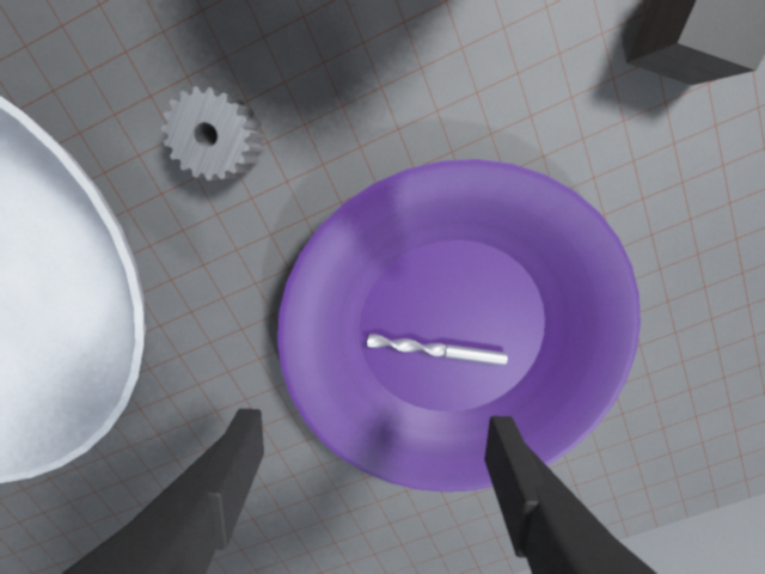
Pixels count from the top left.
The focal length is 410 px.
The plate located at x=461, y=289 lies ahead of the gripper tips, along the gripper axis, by 68mm.
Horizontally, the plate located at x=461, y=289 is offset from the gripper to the right.
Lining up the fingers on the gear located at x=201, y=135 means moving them 68mm left and 92mm up.
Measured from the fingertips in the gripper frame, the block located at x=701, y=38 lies 107mm right, 122mm up and 44mm forward.
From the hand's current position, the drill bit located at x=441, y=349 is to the right.
